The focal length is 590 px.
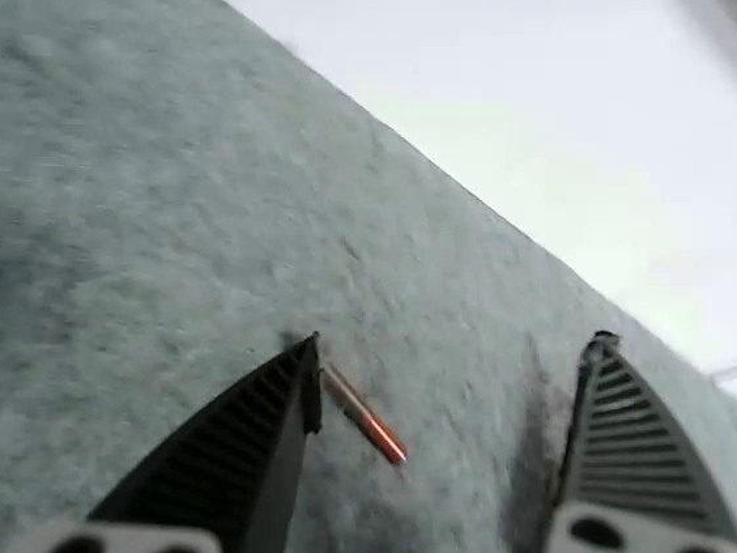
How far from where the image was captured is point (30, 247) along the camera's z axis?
21.6 cm

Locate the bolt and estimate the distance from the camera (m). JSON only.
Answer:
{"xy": [363, 415], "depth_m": 0.277}

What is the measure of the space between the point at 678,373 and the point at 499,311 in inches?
12.61

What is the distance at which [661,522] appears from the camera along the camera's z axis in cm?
7.8

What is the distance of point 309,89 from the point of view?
43.1 cm

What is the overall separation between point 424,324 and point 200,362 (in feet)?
0.533

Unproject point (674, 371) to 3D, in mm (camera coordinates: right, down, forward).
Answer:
(326, 101, 639)

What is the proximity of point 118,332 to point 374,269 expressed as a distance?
6.77 inches

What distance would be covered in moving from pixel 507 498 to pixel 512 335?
14.0 centimetres

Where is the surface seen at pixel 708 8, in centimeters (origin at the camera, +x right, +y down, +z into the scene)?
(23.9, -18.8, 41.6)

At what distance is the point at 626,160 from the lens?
0.510 meters

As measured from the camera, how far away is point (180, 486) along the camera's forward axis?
0.086 meters

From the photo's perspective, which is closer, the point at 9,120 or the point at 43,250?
the point at 43,250

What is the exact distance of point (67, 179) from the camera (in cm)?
24.4

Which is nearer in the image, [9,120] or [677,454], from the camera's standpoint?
[677,454]

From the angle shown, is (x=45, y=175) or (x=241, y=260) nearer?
(x=45, y=175)

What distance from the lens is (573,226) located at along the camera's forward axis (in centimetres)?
56.2

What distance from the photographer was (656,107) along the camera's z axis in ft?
1.555
